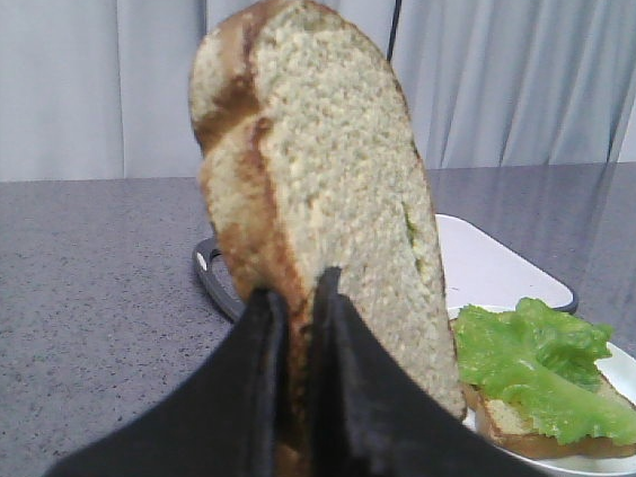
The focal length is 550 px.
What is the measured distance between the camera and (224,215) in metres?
0.12

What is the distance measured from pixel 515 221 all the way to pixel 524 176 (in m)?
0.26

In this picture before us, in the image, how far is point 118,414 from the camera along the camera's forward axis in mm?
366

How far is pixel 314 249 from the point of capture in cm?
11.8

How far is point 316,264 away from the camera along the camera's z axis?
11.8cm

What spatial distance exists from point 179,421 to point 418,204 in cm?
12.0

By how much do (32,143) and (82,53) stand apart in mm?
140

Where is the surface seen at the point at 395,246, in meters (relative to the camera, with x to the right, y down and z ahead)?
(0.022, 0.002, 0.155)

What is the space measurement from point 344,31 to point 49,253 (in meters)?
0.50

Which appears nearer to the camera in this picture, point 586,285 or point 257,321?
point 257,321

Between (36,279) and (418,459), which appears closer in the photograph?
(418,459)

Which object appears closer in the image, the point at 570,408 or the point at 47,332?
the point at 570,408

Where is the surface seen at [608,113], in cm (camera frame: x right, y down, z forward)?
(55.9, -24.2, 107.5)

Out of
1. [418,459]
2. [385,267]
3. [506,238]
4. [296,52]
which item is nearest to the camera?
[418,459]

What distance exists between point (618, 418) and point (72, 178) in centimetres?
70.0

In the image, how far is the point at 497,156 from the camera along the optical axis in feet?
3.39

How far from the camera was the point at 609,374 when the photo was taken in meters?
0.45

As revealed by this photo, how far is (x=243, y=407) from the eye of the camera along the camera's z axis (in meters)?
0.07

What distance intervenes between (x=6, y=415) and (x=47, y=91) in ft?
1.62

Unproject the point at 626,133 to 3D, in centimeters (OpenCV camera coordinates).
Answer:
(60.8, -20.8, 110.3)

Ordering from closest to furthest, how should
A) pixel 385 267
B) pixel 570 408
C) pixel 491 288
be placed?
pixel 385 267 → pixel 570 408 → pixel 491 288

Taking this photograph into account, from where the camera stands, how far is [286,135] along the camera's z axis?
0.387ft

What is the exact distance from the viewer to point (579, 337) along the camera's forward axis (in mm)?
412
